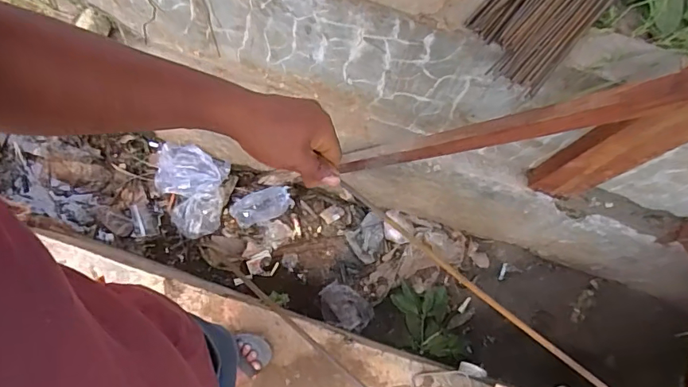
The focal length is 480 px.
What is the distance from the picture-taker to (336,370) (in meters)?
1.25

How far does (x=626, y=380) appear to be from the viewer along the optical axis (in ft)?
5.69

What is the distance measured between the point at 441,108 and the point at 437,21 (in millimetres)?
328

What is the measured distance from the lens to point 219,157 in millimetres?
1821

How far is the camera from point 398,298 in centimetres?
180.2

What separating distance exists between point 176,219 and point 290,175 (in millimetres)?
477

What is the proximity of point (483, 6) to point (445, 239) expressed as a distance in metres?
0.97

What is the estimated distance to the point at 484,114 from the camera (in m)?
1.28

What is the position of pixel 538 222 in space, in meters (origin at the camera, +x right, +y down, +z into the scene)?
(0.622, 0.095, 1.607)

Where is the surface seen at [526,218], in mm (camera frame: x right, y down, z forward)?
(591, 83, 1618)

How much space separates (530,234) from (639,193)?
1.192ft

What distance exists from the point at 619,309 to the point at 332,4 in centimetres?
148.0

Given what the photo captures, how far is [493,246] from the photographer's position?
185.1cm

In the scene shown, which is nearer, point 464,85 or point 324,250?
point 464,85

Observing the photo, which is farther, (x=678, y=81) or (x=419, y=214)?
(x=419, y=214)

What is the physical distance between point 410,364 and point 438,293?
543mm

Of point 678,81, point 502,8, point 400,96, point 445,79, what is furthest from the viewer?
point 400,96

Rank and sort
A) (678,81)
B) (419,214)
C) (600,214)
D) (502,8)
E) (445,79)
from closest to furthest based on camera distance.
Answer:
1. (678,81)
2. (502,8)
3. (445,79)
4. (600,214)
5. (419,214)

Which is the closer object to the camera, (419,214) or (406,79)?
(406,79)

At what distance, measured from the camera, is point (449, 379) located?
50.04 inches

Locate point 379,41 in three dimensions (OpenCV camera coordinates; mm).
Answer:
(83, -361, 1154)

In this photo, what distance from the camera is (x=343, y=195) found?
74.94 inches

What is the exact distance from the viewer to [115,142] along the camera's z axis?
189.8cm
